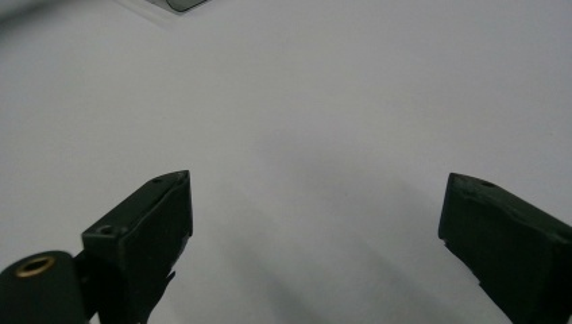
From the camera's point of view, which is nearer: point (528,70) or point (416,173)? Point (416,173)
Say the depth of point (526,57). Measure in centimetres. 19.0 cm
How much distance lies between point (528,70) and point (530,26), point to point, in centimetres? 5.4 cm
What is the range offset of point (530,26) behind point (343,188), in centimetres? 6.1 cm
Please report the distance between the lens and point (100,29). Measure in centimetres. 31.3 cm
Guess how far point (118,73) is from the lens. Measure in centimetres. 25.0 cm
